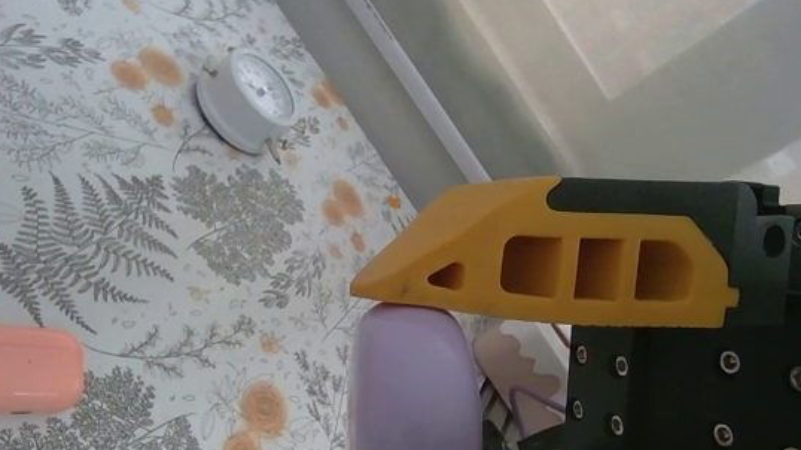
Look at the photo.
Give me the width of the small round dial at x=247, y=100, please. 0.087 meters
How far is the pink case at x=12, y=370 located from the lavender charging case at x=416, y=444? 0.269 meters
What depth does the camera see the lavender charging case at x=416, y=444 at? 0.085 meters
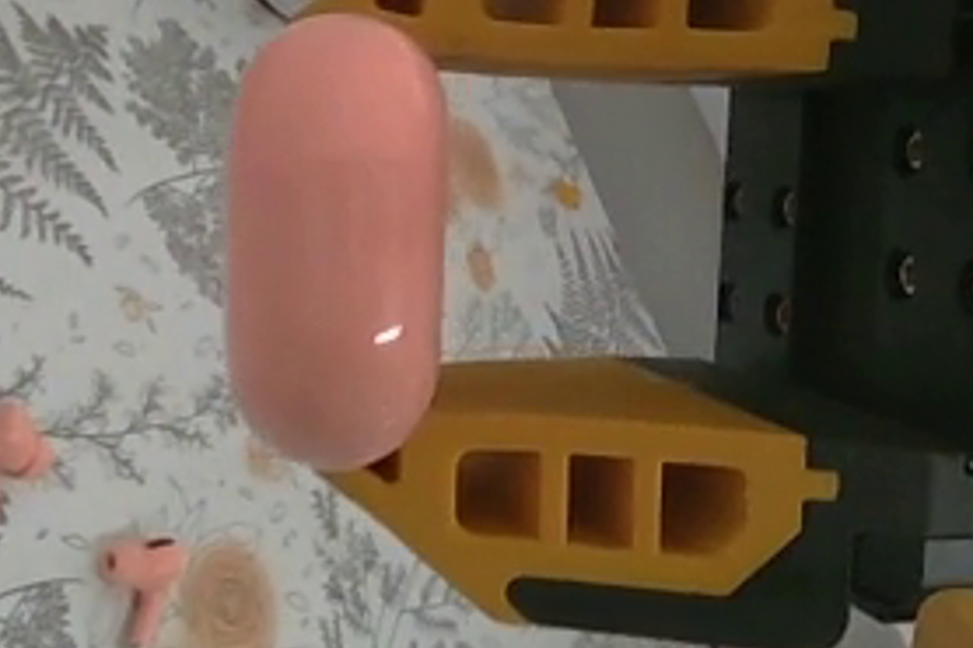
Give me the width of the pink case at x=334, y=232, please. 0.020 meters
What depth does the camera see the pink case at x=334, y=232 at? 0.123 meters
